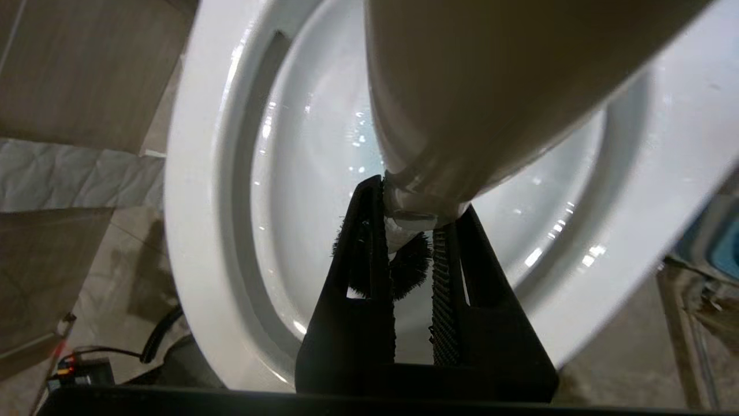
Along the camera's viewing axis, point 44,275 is 65.2 cm out.
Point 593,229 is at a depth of 26.4 cm.
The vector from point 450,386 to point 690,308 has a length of 73.7 cm.
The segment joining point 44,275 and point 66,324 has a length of 16.3 cm.
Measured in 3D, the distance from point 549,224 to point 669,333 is 54.3 cm.
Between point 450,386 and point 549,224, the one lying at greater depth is point 549,224.
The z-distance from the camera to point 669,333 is 64.9 cm.
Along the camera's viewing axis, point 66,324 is 75.5 cm out.
